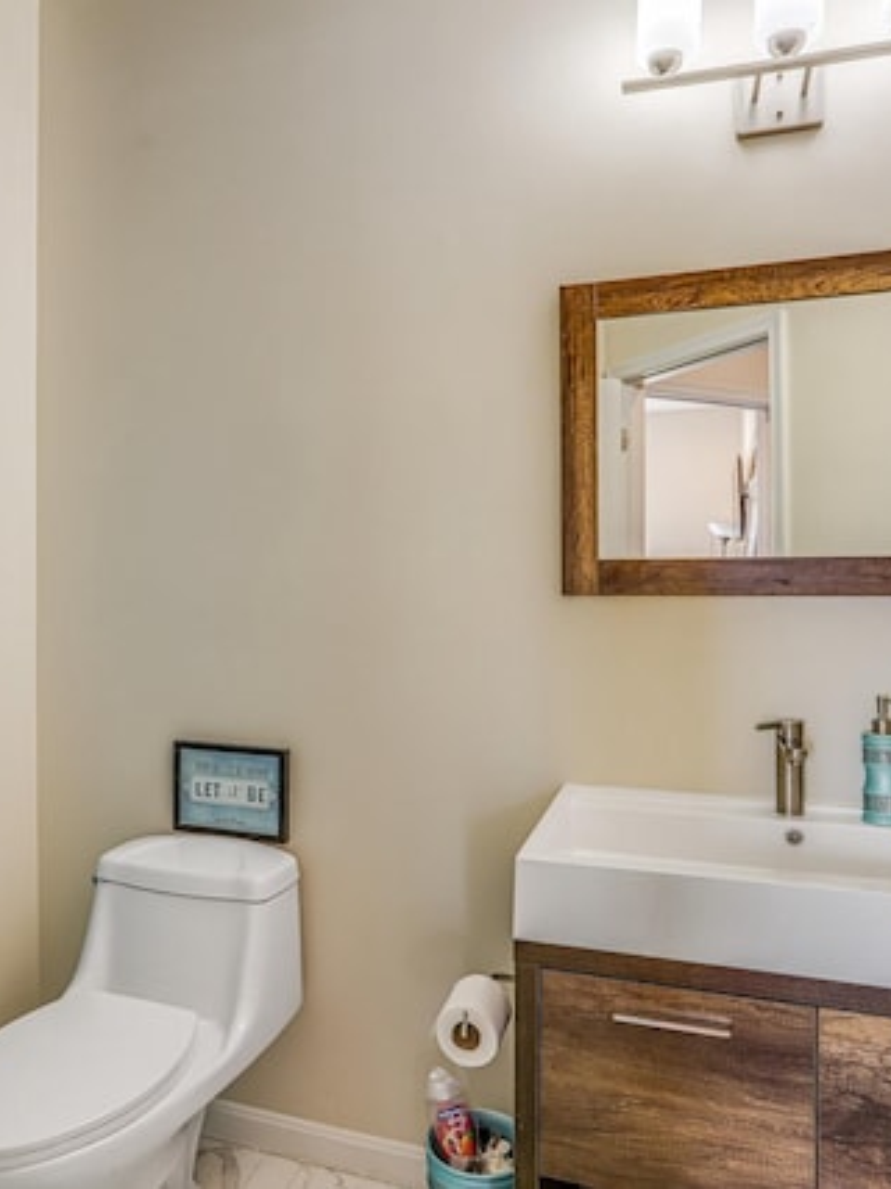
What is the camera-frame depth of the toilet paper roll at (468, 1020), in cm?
153.5
